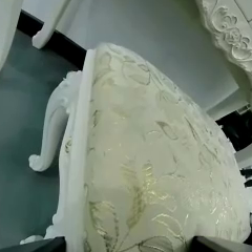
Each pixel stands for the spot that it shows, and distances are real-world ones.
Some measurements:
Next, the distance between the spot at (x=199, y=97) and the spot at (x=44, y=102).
78.6 centimetres

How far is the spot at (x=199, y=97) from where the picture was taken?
87.2 centimetres

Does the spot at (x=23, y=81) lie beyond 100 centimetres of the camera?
No

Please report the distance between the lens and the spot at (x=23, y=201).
34.8 centimetres

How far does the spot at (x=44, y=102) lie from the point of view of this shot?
59.1 centimetres

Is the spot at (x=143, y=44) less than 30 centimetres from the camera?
No

